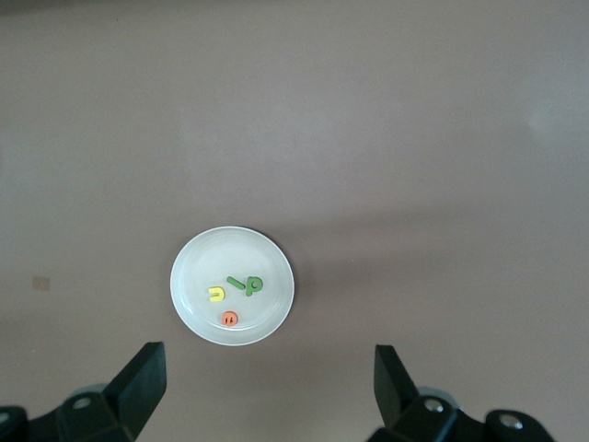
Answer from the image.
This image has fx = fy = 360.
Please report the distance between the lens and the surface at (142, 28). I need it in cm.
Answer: 54.1 cm
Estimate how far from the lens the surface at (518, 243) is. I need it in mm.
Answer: 574 mm
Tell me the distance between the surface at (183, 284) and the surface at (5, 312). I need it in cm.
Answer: 32.0 cm
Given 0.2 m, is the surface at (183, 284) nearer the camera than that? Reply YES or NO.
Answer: NO
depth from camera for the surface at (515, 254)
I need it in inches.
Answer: 22.7 in
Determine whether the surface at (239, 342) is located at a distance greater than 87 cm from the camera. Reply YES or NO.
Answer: NO
